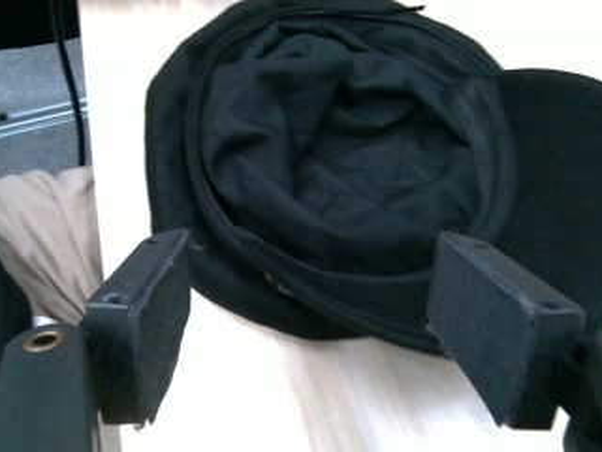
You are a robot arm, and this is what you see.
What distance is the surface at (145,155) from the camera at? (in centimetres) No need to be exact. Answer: 23 centimeters
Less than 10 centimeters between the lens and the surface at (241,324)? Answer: no
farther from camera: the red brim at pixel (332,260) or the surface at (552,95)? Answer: no red brim in this image
